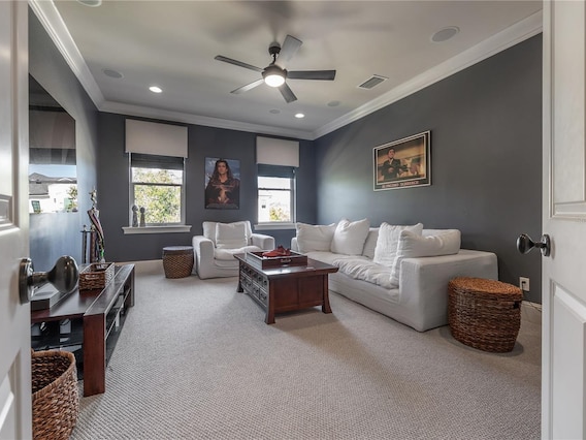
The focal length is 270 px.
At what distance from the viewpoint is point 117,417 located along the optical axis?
1.34m

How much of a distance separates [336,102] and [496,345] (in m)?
3.67

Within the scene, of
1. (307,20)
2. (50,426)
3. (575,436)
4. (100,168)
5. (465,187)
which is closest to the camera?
(575,436)

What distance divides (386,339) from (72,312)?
86.9 inches

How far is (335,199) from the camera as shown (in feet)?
17.4

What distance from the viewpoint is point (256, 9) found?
2305 mm

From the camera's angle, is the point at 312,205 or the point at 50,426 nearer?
the point at 50,426

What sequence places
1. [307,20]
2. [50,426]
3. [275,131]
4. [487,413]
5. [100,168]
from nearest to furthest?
[50,426]
[487,413]
[307,20]
[100,168]
[275,131]

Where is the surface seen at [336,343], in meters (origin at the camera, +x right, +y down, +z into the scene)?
(0.34, 0.98, 2.15)

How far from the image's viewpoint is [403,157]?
382 centimetres

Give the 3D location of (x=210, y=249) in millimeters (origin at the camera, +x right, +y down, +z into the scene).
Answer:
(-1272, 452, 4088)

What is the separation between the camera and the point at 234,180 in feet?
17.0

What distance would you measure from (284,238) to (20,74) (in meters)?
5.24

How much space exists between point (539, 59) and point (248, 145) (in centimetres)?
418

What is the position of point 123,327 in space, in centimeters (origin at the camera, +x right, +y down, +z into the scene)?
(-151, 96, 233)

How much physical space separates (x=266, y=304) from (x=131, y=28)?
9.63 ft

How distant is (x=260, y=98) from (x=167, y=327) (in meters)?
3.31

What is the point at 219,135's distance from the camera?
505 centimetres

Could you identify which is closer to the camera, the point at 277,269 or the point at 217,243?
the point at 277,269

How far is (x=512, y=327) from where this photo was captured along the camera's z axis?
2.03m

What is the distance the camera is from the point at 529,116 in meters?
2.57

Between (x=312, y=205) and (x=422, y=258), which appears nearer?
(x=422, y=258)

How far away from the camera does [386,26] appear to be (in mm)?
2555
